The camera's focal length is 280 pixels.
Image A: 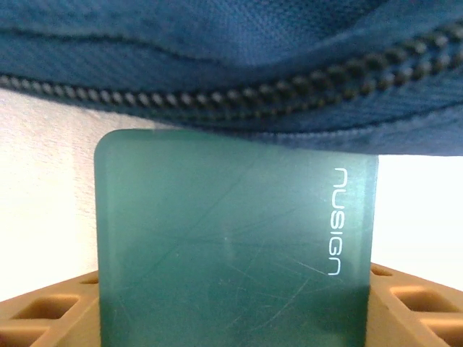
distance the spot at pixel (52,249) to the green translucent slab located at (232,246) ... 7 centimetres.
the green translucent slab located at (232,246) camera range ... 6 centimetres.
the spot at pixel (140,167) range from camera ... 6 centimetres.
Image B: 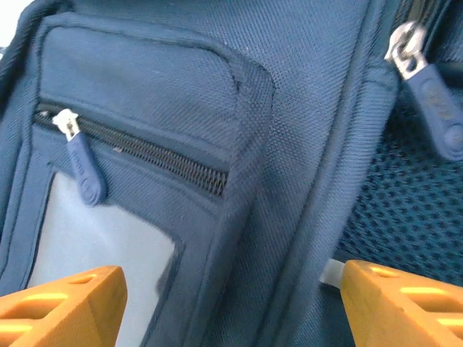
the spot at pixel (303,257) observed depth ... 9 centimetres.
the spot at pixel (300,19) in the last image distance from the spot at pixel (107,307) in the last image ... 11 centimetres.
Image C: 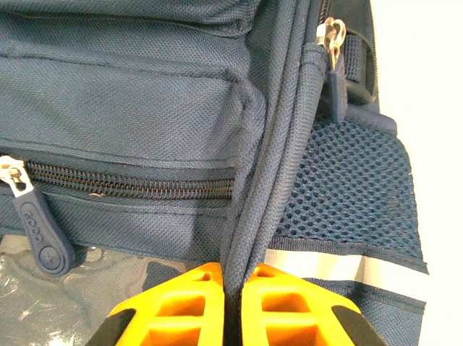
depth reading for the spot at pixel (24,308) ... 11 centimetres.
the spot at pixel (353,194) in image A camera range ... 6 centimetres.
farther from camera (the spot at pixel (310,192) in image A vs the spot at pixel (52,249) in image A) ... The spot at pixel (52,249) in image A.
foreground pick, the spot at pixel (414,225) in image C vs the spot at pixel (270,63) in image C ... The spot at pixel (270,63) in image C.
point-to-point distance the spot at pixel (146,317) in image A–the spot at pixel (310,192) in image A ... 5 centimetres.
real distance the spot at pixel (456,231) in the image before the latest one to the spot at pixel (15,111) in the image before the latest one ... 20 centimetres.
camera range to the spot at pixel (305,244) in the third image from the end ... 6 centimetres.
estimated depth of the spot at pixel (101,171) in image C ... 9 centimetres.
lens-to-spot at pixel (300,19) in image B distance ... 9 centimetres.
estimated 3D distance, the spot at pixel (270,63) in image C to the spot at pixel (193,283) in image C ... 7 centimetres.
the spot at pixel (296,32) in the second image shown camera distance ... 9 centimetres.
